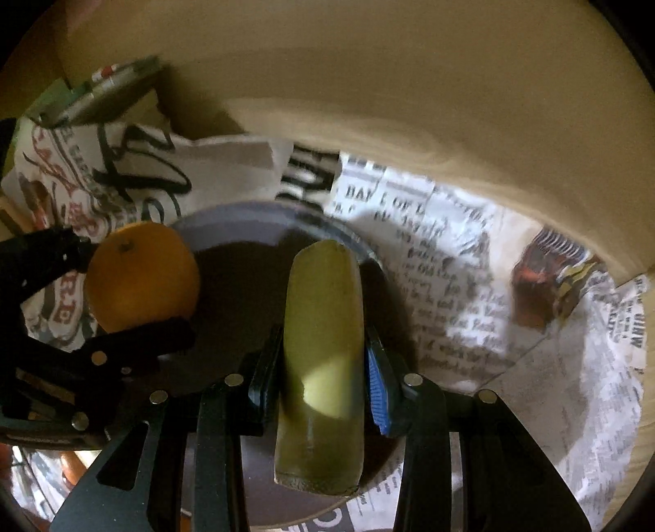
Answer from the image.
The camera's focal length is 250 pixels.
Measured point to point, the surface at (244, 73) and the surface at (314, 149) are 8.5 centimetres apart.
Judging by eye, the surface at (507, 211) is 14.8 centimetres from the camera.
The estimated distance from the surface at (449, 380) to the surface at (507, 211) is 12.9 centimetres.
From the lens, the surface at (314, 149) is about 16.9 centimetres away.
Along the camera's viewing axis, the surface at (449, 380) is 12.4 centimetres out.
From where the picture was taken, the surface at (479, 249) is about 16.8 centimetres away.
